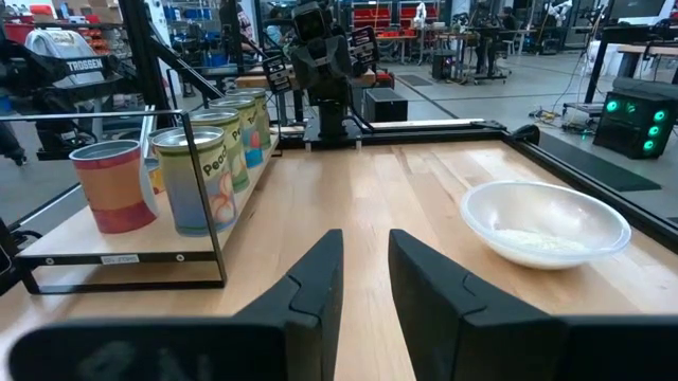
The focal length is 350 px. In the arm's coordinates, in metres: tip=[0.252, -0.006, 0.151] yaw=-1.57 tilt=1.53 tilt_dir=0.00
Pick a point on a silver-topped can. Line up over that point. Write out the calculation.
Silver-topped can: at (244, 104)
Spot straight below the gripper: below the image
Error right in the image: about -0.145 m
Error up in the image: about 0.405 m
Image right, in the arm's axes = (cos(yaw), sin(yaw)) = (cos(-1.57), sin(-1.57)) = (0.001, -1.000)
Image up, in the arm's axes = (-sin(yaw), cos(yaw)) = (1.000, 0.001)
Move = error right * image right + error up * image up = -0.145 * (0.001, -1.000) + 0.405 * (1.000, 0.001) = (0.405, 0.145) m
Target = tip + move = (0.252, -0.006) + (0.405, 0.145) = (0.657, 0.139) m
Length of the move = sqrt(0.405^2 + 0.145^2) = 0.430 m
Lined up to begin with (within 0.02 m)? 0.430 >= 0.02, so no
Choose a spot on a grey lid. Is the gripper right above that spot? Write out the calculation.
Grey lid: at (217, 104)
Spot straight below the gripper: below the image
Error right in the image: about -0.184 m
Error up in the image: about 0.406 m
Image right, in the arm's axes = (cos(yaw), sin(yaw)) = (cos(-1.57), sin(-1.57)) = (0.001, -1.000)
Image up, in the arm's axes = (-sin(yaw), cos(yaw)) = (1.000, 0.001)
Move = error right * image right + error up * image up = -0.184 * (0.001, -1.000) + 0.406 * (1.000, 0.001) = (0.406, 0.184) m
Target = tip + move = (0.252, -0.006) + (0.406, 0.184) = (0.658, 0.178) m
Length of the move = sqrt(0.406^2 + 0.184^2) = 0.446 m
Lined up (within 0.02 m)? 0.446 >= 0.02, so no
